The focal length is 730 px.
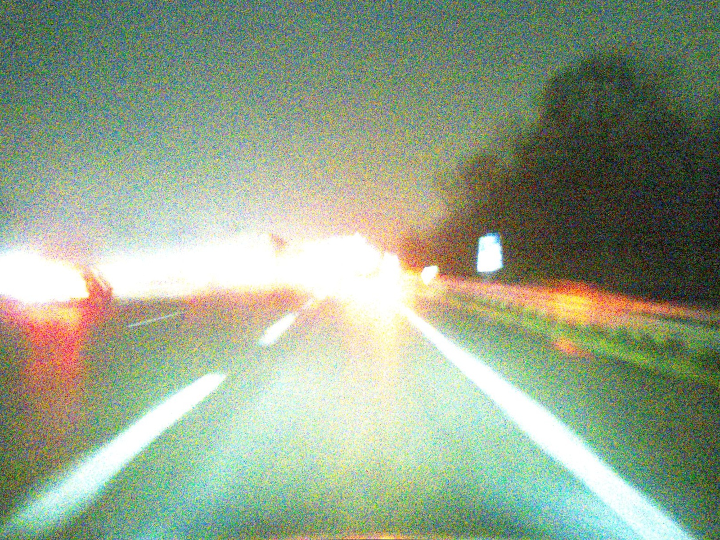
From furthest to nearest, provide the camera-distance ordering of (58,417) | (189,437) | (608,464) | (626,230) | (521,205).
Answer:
(521,205) → (626,230) → (58,417) → (189,437) → (608,464)

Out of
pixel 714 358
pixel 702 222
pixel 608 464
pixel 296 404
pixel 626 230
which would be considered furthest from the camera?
pixel 626 230

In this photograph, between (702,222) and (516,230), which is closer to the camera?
(702,222)

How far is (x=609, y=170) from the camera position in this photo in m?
28.0

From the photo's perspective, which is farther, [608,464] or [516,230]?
[516,230]

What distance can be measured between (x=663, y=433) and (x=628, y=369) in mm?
4483

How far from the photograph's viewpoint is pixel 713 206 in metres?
23.0

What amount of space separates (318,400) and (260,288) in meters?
44.9

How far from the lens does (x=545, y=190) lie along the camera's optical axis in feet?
119

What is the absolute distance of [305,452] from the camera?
20.9 feet

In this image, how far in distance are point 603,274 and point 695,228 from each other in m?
4.81

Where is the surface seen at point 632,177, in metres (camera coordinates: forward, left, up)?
(26.51, -10.00, 3.24)

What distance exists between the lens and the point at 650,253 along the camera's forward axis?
79.2 feet

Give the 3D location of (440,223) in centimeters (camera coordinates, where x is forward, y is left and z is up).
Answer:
(3780, -419, 232)

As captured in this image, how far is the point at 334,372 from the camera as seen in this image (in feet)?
35.1

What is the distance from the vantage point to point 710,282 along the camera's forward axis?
2443 centimetres

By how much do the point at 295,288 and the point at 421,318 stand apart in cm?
3459

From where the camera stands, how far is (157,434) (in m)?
6.76

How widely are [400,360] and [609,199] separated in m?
18.6

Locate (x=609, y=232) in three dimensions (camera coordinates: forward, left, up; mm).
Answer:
(27700, -9546, 1349)

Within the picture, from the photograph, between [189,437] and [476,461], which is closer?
[476,461]

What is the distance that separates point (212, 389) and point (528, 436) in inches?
165

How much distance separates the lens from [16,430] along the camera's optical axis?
270 inches
